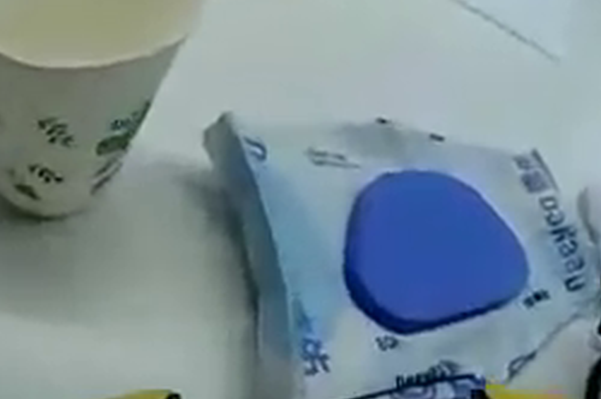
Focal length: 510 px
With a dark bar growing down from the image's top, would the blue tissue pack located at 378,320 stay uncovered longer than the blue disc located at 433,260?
yes
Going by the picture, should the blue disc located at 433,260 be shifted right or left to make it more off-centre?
right
